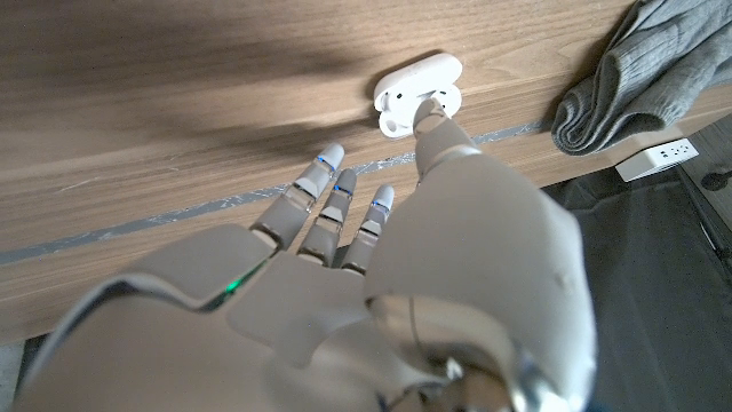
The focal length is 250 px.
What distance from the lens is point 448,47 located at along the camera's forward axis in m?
0.17

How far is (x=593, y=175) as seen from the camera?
2.105 ft

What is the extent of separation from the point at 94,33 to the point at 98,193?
0.416ft

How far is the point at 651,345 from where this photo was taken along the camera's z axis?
0.55 metres

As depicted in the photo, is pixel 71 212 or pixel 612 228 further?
pixel 612 228

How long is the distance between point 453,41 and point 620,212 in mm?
725

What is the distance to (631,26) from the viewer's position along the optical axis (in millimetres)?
196

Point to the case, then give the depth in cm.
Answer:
(414, 89), 16.6 cm

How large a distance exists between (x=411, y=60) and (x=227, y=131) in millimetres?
130

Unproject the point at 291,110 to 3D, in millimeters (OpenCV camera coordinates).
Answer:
(-54, -65, 172)

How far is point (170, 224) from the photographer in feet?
0.81

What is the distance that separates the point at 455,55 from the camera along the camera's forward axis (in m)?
0.17

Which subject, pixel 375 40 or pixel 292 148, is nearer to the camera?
pixel 375 40

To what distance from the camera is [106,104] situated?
0.13m

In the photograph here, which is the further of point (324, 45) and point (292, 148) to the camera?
point (292, 148)

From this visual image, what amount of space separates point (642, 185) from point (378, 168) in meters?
0.77

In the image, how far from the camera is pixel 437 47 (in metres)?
0.16

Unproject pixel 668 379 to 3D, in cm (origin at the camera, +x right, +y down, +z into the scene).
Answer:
(62.7, 32.0, 53.5)
